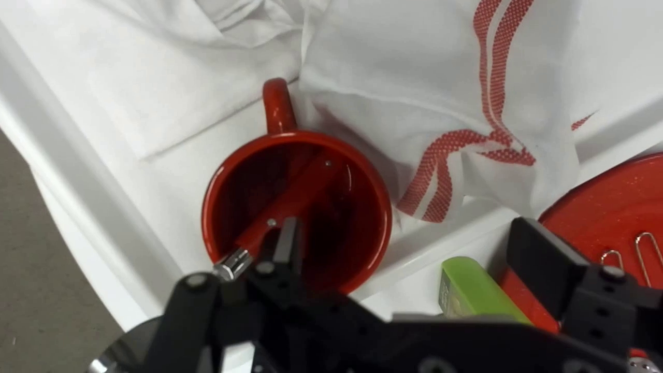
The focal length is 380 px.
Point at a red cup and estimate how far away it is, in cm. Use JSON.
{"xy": [347, 223], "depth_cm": 24.1}
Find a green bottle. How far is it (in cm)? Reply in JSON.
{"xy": [481, 290], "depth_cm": 23.7}
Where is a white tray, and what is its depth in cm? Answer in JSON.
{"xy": [68, 129], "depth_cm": 24.4}
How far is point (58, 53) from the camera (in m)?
0.229
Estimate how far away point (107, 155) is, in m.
0.252
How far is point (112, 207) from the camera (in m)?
0.253
